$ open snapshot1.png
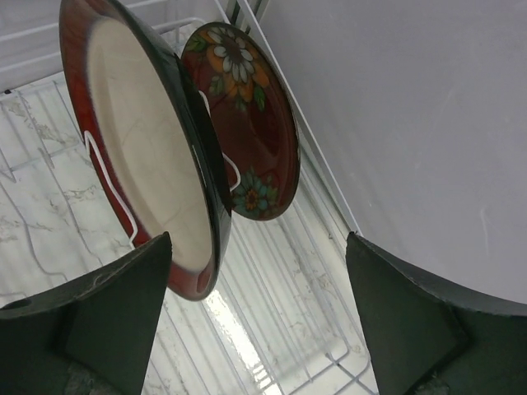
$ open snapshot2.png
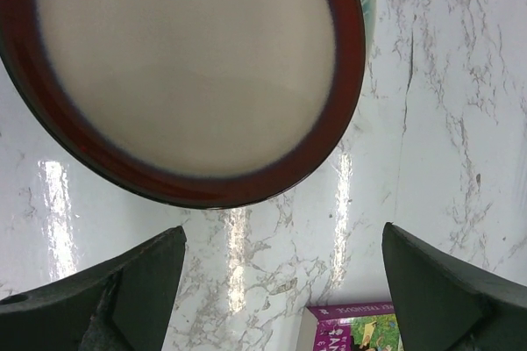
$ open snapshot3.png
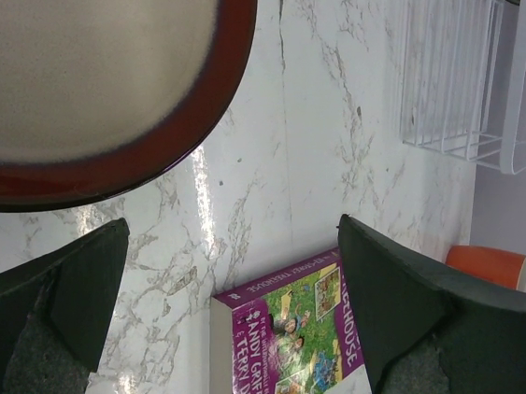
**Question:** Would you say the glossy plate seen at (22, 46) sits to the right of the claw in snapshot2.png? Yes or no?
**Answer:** no

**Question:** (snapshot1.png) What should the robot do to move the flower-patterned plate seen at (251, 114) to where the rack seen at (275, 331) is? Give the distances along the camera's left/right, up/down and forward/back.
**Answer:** 0.9 inches right, then 8.0 inches down, then 3.4 inches forward

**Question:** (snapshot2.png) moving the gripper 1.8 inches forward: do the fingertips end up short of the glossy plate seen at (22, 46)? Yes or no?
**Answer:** yes

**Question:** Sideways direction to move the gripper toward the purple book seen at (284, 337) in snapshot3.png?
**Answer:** right

